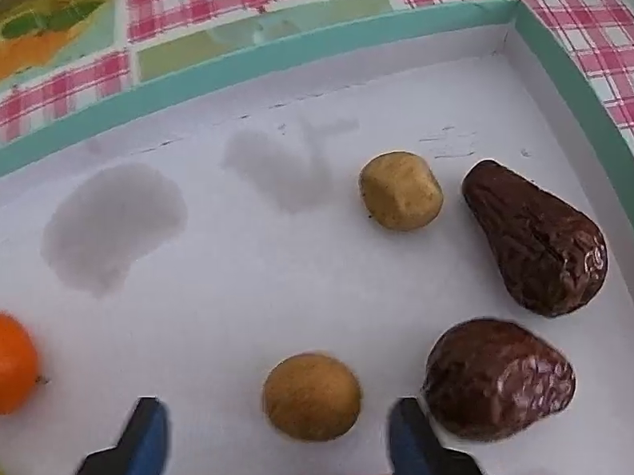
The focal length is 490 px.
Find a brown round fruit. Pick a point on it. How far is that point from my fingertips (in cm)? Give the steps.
Where the fingertips would meet: at (278, 418), depth ~ 12.9 cm
Brown round fruit: at (313, 396), depth ~ 12.6 cm
Forward = object depth - fingertip depth = 12.6 - 12.9 = -0.3 cm
Right of the fingertips ~ 0.9 cm
Down from the fingertips ~ -0.7 cm
Total distance = sqrt(forward**2 + right**2 + down**2) = sqrt((-0.3)**2 + 0.9**2 + (-0.7)**2) = 1.2 cm
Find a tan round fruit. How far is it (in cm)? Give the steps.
Position in the image: (401, 192)
Opposite edges: (383, 153), (417, 230)
Size in the image = sqrt((417 - 383)**2 + (230 - 153)**2) = 84 px
Actual size ~ 2.6 cm
Distance from the camera = focal length * actual size / size in the image = 490 * 2.6 / 84 = 15.2 cm
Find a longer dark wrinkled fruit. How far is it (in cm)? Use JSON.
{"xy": [537, 238], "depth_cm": 12.3}
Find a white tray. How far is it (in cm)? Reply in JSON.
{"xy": [197, 310], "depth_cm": 16.0}
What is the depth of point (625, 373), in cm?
13.2
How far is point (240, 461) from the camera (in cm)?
14.3
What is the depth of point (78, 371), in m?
0.159
